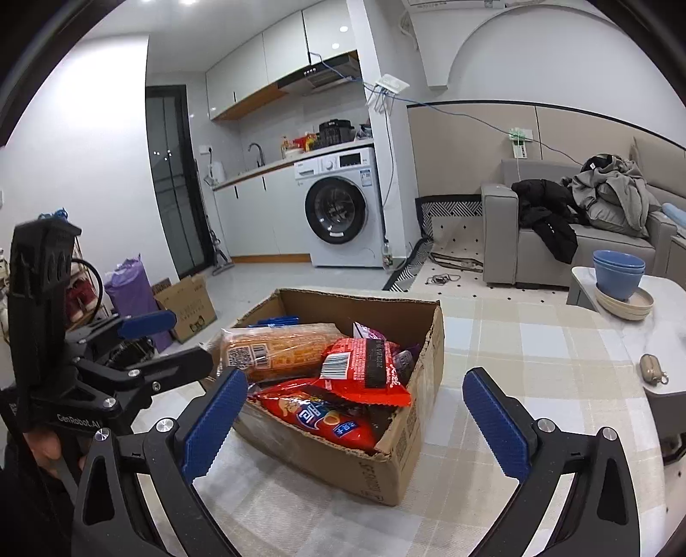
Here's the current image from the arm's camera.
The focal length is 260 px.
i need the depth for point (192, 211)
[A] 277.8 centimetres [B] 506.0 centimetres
A
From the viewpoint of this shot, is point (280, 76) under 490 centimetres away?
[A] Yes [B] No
A
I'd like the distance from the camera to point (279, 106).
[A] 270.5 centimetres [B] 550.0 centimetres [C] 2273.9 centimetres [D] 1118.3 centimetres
A
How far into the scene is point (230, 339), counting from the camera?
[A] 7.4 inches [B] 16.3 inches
A
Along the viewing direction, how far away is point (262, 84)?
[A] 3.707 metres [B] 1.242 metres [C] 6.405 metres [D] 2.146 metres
D
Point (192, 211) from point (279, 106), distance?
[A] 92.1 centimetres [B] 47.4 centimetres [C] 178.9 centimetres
C
